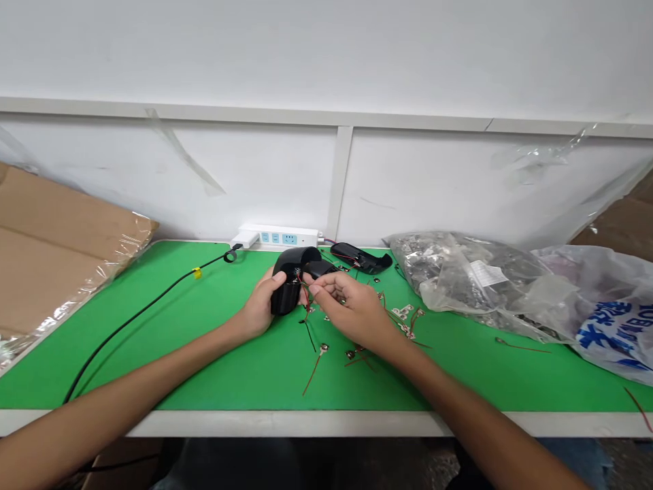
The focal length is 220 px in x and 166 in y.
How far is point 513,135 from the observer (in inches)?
14.08

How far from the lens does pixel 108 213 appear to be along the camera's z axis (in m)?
0.38

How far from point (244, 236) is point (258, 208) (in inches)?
3.46

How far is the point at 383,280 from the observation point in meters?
0.44

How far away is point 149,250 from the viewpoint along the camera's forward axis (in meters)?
0.47

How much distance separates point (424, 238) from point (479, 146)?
9.30 inches

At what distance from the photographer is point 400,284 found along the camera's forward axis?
1.420ft

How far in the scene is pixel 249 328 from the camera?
0.884 ft

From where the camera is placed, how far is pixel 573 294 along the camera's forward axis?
1.305 feet

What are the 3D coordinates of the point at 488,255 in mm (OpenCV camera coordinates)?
(319, 29, 431)

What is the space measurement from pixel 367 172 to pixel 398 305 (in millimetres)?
333

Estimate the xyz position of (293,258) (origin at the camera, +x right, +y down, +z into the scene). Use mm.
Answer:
(-44, 23, 285)

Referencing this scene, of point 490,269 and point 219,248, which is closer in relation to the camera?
point 490,269

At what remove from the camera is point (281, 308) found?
0.30 m

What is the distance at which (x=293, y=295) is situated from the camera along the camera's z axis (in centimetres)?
32.2

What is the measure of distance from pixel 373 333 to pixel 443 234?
0.35 metres

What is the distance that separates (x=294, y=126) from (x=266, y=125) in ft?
0.14

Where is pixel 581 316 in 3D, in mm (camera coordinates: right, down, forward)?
(423, 158, 365)

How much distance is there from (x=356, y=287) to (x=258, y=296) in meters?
0.12

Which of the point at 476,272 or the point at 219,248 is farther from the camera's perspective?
the point at 219,248
